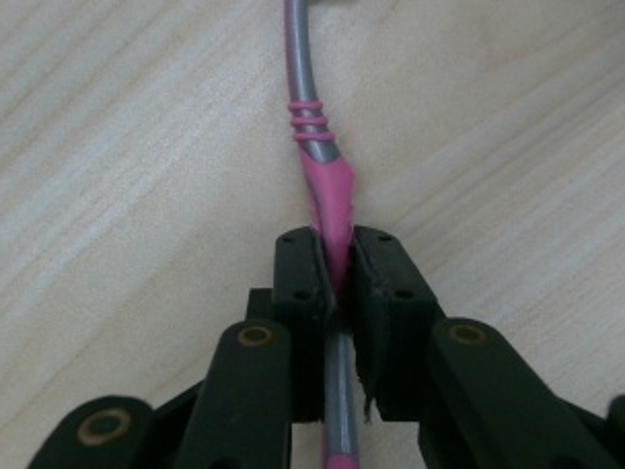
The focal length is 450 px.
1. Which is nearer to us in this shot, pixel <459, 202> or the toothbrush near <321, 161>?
The toothbrush near <321, 161> is closer to the camera.
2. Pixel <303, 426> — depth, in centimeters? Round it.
It's about 10 cm away.
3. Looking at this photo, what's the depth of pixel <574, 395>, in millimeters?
Its depth is about 119 mm.
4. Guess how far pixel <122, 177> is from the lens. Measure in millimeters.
110 mm, roughly.
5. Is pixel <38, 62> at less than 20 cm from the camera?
Yes
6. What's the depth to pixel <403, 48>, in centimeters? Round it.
Approximately 11 cm.
